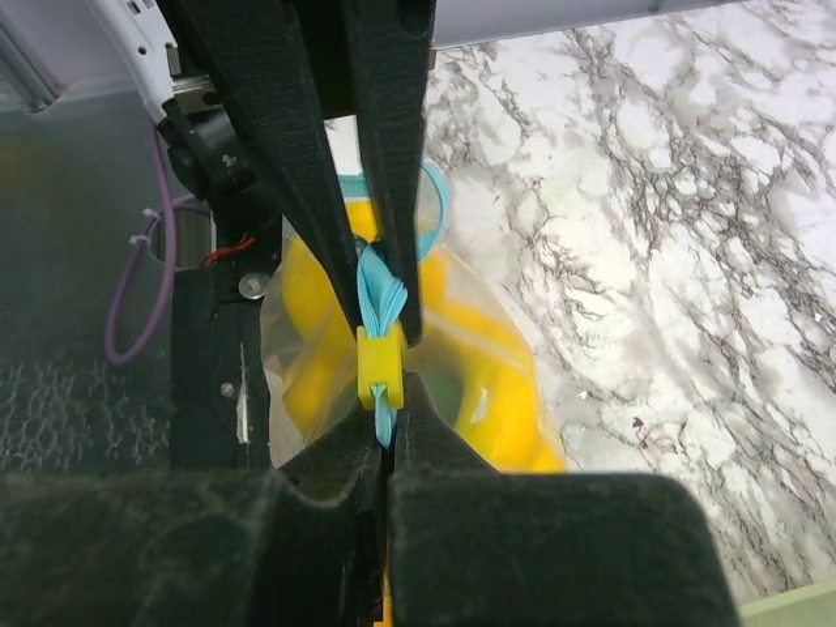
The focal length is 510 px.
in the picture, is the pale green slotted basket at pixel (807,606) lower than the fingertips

yes

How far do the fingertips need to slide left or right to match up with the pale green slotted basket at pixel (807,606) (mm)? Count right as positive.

211

